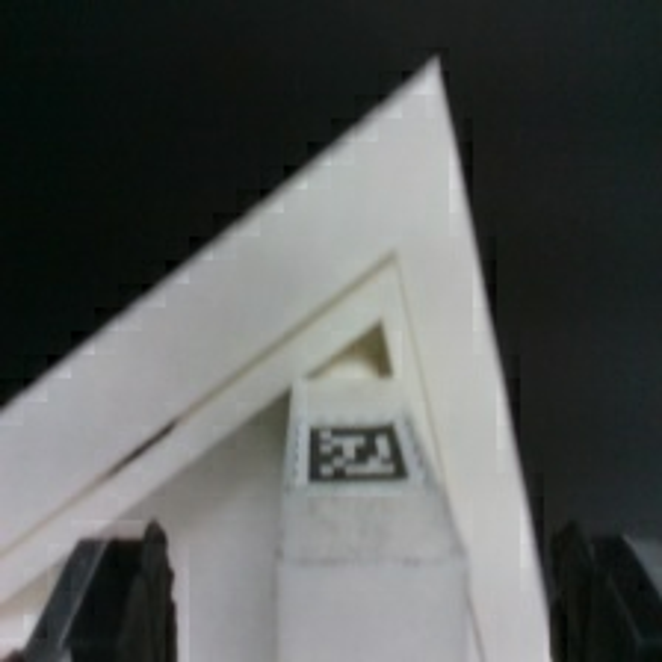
How much farther off is point <273, 421> than point <400, 580> (cm)?
Answer:
8.8 cm.
How much farther off is point <33, 229> than point <444, 568> (cm)?
Answer:
8.2 cm.
How much farther off is point <134, 317> than point <400, 574> (cm)?
Answer:
5.8 cm.
does point <196, 229> exceed 20 cm in distance from the camera
Write 1 for yes and 0 for no.
Answer:
0
I need the actual distance from point <33, 229> to point <400, 574>, not the on-screen one. Use cm.
Answer:
Best guess: 14.0 cm.
